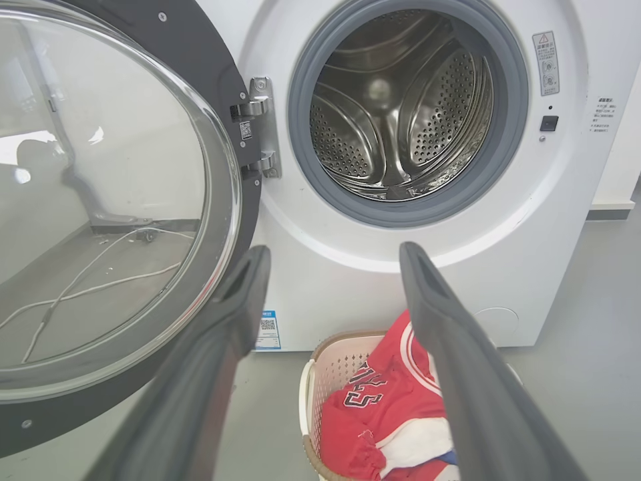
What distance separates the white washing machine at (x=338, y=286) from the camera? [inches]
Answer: 23.2 in.
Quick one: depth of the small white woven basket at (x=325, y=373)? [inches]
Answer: 22.3 in.
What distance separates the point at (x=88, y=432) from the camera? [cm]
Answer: 61.3 cm.
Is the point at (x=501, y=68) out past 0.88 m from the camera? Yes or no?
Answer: No.
